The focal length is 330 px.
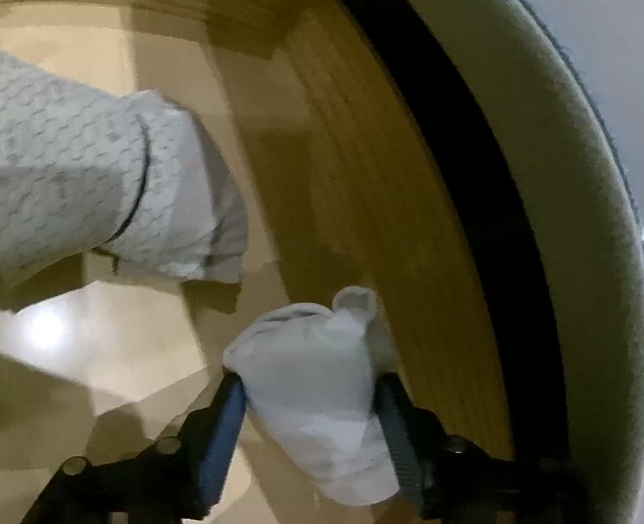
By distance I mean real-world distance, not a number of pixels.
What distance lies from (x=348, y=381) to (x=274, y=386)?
25 mm

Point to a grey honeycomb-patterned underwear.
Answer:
[96, 184]

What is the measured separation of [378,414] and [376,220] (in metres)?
0.131

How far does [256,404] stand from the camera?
4.23 inches

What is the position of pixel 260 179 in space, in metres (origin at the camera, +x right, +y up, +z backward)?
(-0.029, 0.039, -0.152)

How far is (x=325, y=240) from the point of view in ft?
0.569

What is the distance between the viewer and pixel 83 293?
8.2 centimetres

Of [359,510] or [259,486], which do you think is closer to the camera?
[259,486]

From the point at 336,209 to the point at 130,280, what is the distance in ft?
0.404

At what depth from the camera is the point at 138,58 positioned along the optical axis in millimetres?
116

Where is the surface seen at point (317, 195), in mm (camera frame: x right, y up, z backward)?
(-2, 37, -181)

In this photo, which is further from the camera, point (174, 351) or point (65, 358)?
point (174, 351)

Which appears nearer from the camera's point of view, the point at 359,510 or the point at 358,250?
the point at 359,510

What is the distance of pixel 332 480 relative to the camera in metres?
0.112

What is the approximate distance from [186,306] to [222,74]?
12.6 cm

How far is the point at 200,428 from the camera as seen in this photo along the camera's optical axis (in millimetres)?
78

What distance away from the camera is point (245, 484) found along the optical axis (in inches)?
3.89

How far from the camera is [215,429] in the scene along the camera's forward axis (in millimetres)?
77
